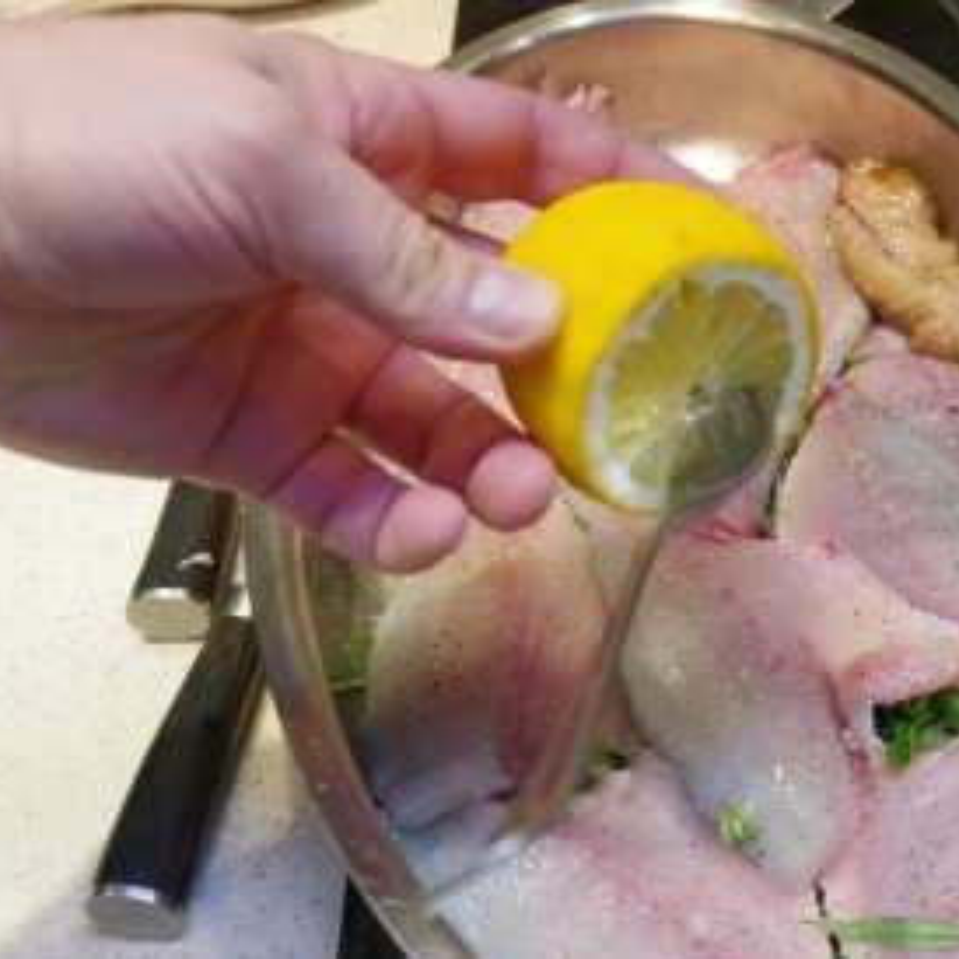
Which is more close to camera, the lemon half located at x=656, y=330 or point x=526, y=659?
The nearer one is the lemon half located at x=656, y=330.
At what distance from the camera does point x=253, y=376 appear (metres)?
I'd say 0.621 metres.
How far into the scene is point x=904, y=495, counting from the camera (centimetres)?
The camera is 70.6 centimetres from point x=904, y=495.
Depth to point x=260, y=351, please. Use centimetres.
Point x=260, y=351 sits about 62.1 centimetres away.
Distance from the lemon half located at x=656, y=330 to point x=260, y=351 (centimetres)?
11.0 centimetres
